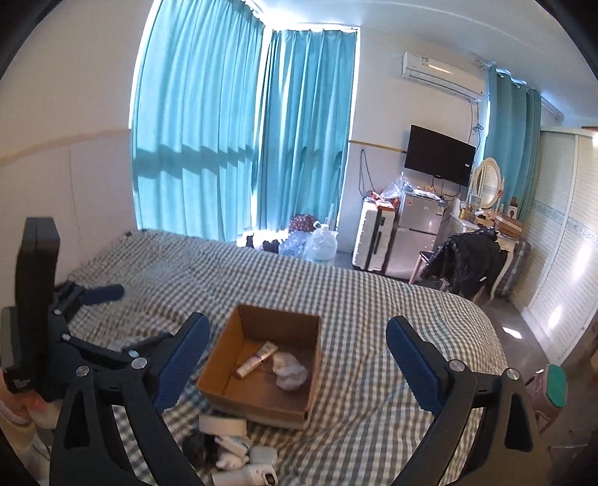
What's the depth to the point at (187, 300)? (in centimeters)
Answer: 56.1
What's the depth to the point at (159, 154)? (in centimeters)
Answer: 104.0
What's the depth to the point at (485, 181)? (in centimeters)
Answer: 169.4
